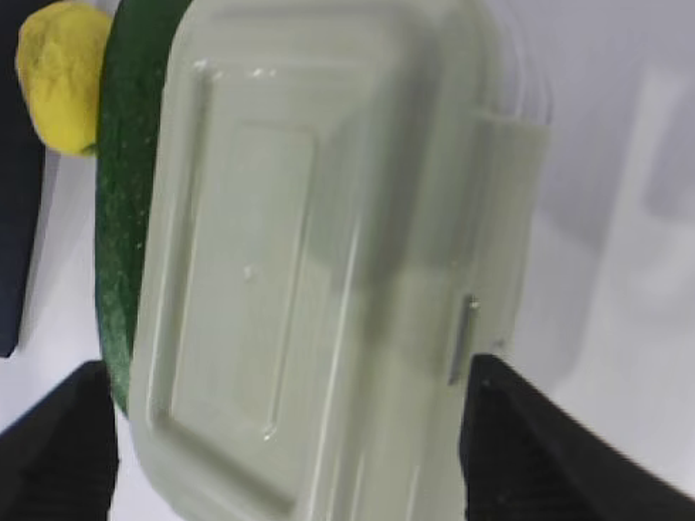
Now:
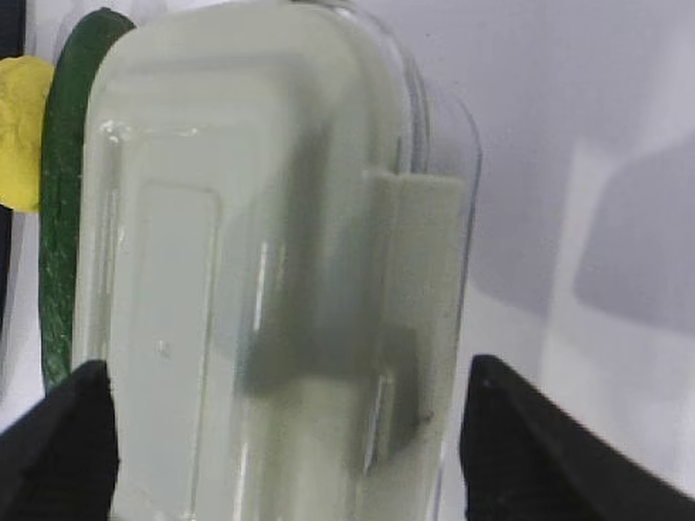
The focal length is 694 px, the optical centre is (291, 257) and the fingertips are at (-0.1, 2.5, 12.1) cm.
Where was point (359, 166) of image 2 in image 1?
[466, 108]
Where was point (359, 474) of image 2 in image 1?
[441, 386]
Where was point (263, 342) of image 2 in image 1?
[357, 272]
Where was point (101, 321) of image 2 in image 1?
[183, 247]
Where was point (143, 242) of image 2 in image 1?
[229, 177]
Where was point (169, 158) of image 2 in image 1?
[264, 98]
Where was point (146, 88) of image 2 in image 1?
[244, 32]
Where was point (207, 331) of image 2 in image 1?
[298, 260]
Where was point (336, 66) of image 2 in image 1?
[447, 15]
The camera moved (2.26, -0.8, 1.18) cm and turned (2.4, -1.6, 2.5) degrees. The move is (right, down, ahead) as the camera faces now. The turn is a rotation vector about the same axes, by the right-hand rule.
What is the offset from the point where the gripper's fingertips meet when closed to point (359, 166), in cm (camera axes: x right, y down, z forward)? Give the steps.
In image 1: (466, 108)
Lens distortion: small
Without the rotation = (466, 108) rotated by (-2.4, 1.6, -2.5) degrees = (479, 129)
Disparity in x = 479 − 359 = 120 px
Pixels from centre = 479 − 291 = 188 px
Depth = (focal length × move right − pixels from centre × move ahead) / disparity = (694 × 2.26 − 188 × 1.18) / 120 = (1568.44 − 221.84) / 120 = 1346.6 / 120 = 11.2 cm
Right of the camera = (x − centre x) × depth / focal length = (359 − 291) × 11.2 / 694 = 1.1 cm
Down from the camera = (y − centre y) × depth / focal length = (166 − 257) × 11.2 / 694 = -1.5 cm
From the fingertips = (right, down, depth) − fingertips = (1.1, -1.5, 11.2) − (-0.1, 2.5, 12.1) = (1.2, -4.0, -0.9) cm
Between the fingers? no
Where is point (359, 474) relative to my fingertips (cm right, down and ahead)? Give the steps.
In image 1: (441, 386)
Lens distortion: small
Without the rotation = (441, 386) rotated by (-2.4, 1.6, -2.5) degrees = (469, 410)
Disparity in x = 469 − 359 = 110 px
Pixels from centre = 469 − 291 = 178 px
Depth = (focal length × move right − pixels from centre × move ahead) / disparity = (694 × 2.26 − 178 × 1.18) / 110 = (1568.44 − 210.04) / 110 = 1358.4 / 110 = 12.3 cm
Right of the camera = (x − centre x) × depth / focal length = (359 − 291) × 12.3 / 694 = 1.2 cm
Down from the camera = (y − centre y) × depth / focal length = (474 − 257) × 12.3 / 694 = 3.8 cm
From the fingertips = (right, down, depth) − fingertips = (1.2, 3.8, 12.3) − (-0.1, 2.5, 12.1) = (1.3, 1.3, 0.2) cm
Between the fingers? maybe
